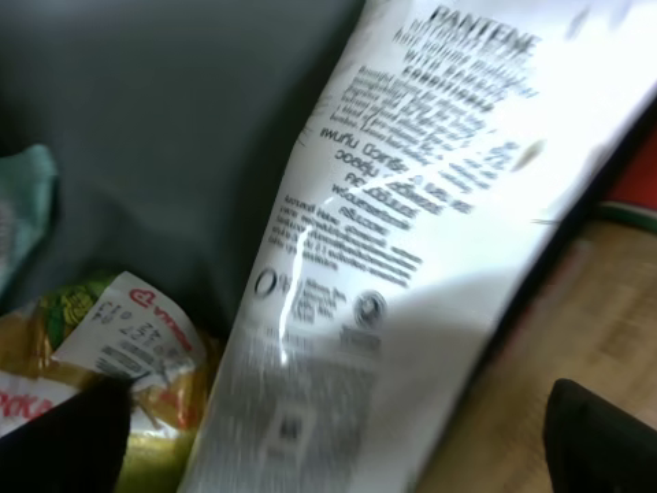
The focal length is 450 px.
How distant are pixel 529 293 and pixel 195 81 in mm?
106

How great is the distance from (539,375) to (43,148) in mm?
141

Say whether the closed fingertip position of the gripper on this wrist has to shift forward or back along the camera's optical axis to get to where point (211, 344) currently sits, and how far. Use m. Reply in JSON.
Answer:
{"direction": "forward", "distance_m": 0.027}

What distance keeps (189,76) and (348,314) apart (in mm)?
78

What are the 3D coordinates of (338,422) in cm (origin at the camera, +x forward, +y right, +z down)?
(9.4, 0.2, 3.7)

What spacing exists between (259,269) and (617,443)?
0.069 m

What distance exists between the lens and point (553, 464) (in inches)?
3.27

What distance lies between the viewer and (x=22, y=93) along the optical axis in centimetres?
11.4

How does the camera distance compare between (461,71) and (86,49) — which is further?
(86,49)

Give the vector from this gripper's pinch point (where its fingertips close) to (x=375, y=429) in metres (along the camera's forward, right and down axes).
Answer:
(0.002, 0.011, 0.006)

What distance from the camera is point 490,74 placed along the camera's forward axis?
0.090 m

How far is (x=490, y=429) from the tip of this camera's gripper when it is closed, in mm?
45

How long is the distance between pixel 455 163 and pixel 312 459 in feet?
0.225

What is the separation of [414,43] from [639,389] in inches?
3.46

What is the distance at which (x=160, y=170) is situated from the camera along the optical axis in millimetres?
123

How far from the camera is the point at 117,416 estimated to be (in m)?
0.091

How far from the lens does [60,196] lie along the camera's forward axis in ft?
0.400

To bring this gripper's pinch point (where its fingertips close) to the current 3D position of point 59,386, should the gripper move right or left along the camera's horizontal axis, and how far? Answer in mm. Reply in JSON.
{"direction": "left", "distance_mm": 57}

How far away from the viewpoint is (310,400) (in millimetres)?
93

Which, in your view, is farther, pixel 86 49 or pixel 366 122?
pixel 86 49

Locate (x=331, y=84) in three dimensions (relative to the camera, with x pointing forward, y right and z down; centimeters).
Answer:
(9.9, 0.1, -3.6)

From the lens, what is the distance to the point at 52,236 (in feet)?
0.400

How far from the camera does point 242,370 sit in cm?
9.2

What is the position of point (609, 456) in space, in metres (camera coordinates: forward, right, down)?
(0.068, 0.043, 0.032)
